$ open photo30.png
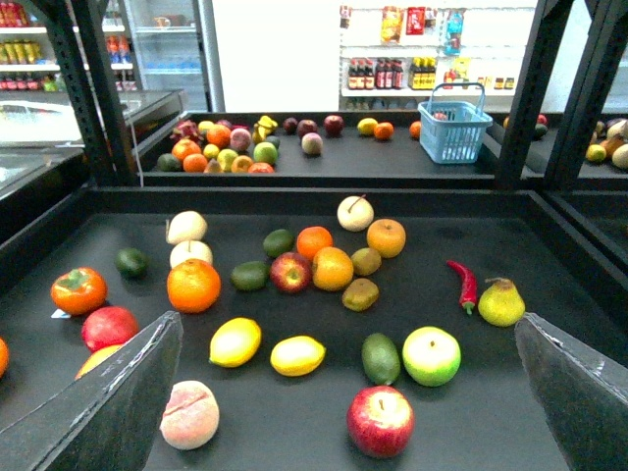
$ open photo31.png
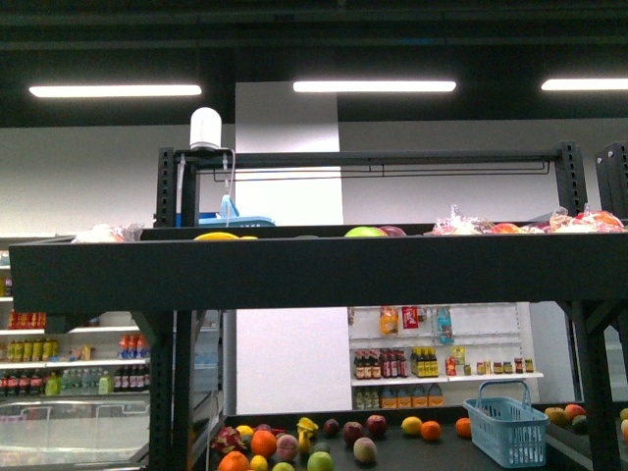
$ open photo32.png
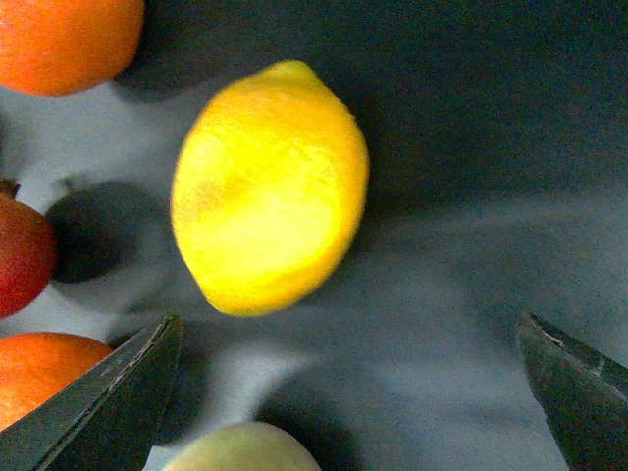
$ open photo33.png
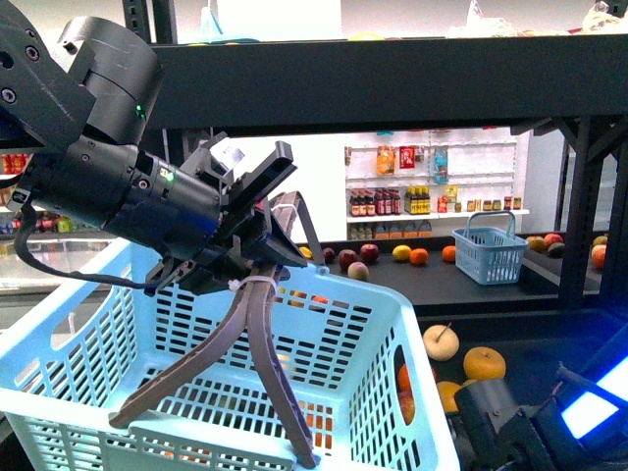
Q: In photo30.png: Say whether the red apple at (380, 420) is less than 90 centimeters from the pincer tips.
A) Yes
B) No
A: A
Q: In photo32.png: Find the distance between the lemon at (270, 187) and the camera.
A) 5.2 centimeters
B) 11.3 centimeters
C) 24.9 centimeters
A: B
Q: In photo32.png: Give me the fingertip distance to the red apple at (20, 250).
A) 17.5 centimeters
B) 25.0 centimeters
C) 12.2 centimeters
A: A
